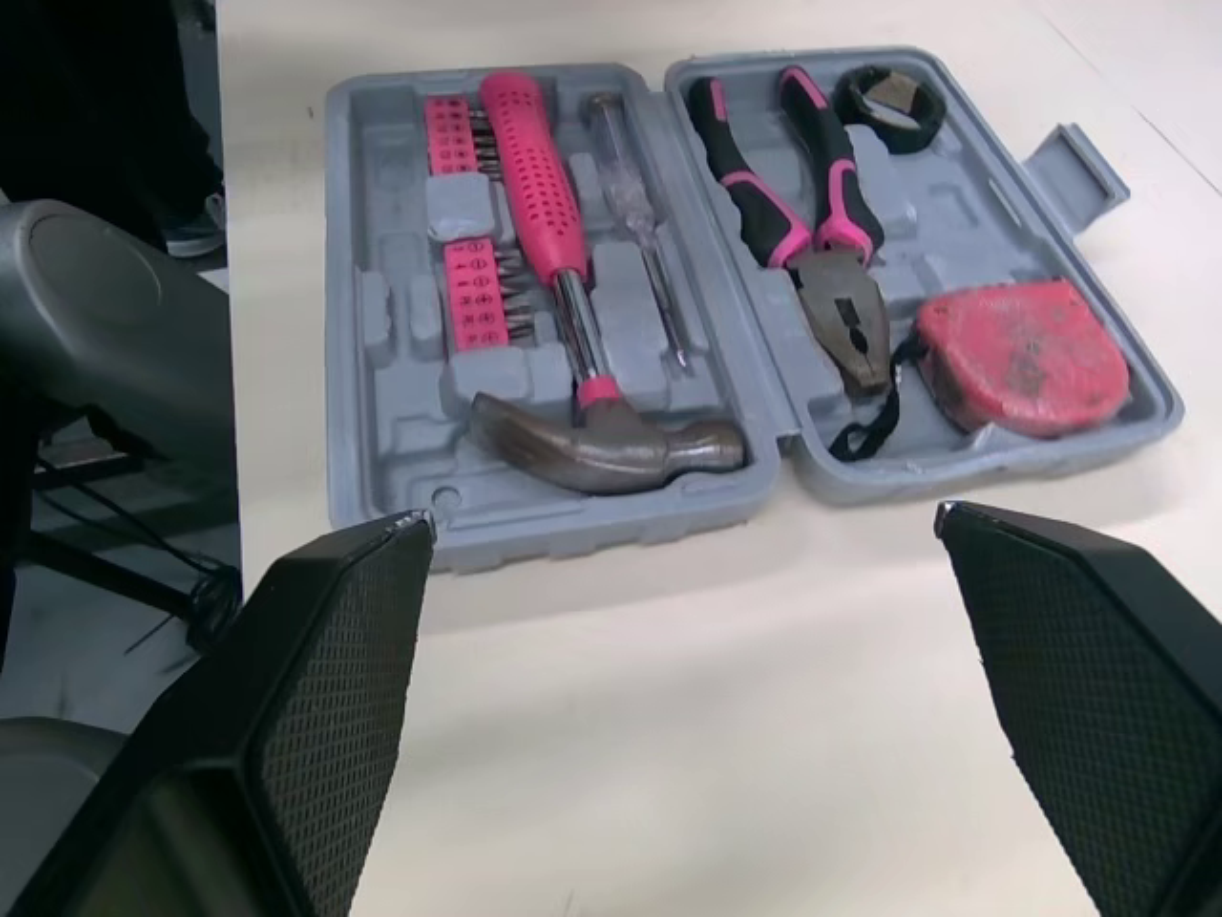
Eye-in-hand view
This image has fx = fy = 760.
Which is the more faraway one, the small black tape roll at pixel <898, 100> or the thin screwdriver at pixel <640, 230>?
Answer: The small black tape roll is deeper.
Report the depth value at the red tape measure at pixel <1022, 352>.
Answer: That's 229 mm.
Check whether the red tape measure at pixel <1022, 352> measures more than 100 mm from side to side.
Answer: no
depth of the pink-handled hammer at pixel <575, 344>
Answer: Close to 230 mm.
